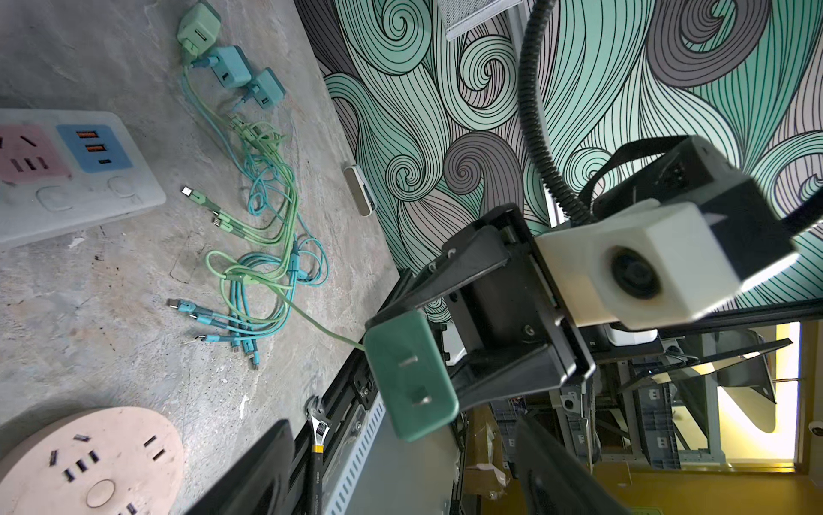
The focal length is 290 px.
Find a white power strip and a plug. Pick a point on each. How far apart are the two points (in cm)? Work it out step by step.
White power strip: at (78, 179), depth ≈ 21.7 cm
Plug: at (198, 29), depth ≈ 33.8 cm
Offset in the image plane ≈ 19.7 cm
Depth offset = 33.8 - 21.7 = 12.1 cm
Total distance = √(offset in the image plane² + depth offset²) = √(19.7² + 12.1²) = 23.1 cm
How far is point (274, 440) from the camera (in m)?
0.081
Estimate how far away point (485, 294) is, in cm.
18.1
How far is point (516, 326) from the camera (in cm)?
16.5
